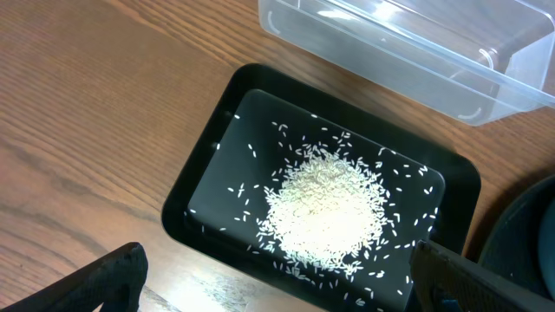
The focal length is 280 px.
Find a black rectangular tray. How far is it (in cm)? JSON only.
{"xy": [263, 91], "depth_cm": 31.5}
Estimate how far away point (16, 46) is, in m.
0.310
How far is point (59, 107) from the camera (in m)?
0.301
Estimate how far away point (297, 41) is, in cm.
32.6
